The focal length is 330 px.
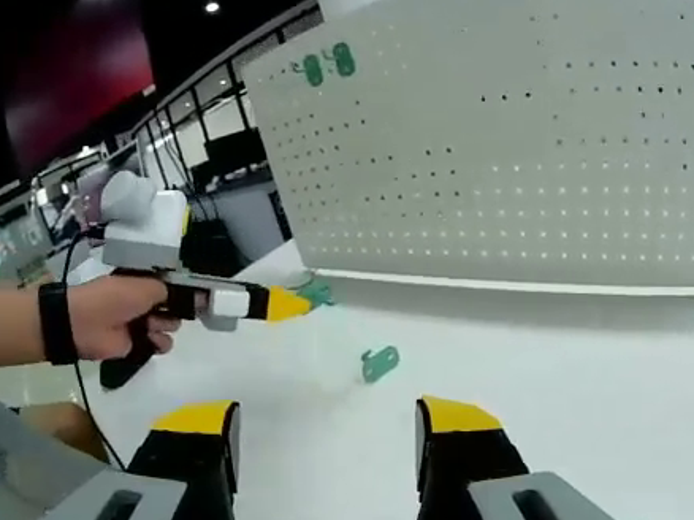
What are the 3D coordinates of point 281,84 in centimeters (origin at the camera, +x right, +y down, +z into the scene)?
(-9.3, -25.3, 43.1)

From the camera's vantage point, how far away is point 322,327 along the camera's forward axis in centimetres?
42.9

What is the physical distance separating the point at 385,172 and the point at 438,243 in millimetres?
113

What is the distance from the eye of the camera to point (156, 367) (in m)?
0.42

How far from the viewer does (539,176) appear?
0.31 meters

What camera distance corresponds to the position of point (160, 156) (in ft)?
16.64

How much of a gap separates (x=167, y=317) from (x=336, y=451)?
0.18 m

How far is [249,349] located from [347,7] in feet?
9.35

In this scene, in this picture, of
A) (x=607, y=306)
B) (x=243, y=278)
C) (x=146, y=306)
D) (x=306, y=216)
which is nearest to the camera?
(x=146, y=306)

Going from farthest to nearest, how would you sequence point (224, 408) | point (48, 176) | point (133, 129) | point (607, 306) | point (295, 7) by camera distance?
point (133, 129)
point (48, 176)
point (295, 7)
point (607, 306)
point (224, 408)

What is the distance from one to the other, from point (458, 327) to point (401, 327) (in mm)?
68

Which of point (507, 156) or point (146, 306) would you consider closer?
point (146, 306)

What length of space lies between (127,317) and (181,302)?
4.5cm

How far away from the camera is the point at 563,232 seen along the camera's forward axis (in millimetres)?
320

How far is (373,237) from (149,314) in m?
0.32

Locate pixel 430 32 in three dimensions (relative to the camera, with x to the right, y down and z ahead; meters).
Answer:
(0.094, -0.244, 0.294)

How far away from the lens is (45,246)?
12.683 feet

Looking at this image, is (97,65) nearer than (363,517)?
No

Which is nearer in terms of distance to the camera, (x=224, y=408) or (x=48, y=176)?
(x=224, y=408)

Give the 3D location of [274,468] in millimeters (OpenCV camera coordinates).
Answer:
(-58, 178, 241)

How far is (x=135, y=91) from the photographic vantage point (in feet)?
1.65

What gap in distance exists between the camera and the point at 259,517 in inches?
7.69

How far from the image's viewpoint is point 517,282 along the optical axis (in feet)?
1.29
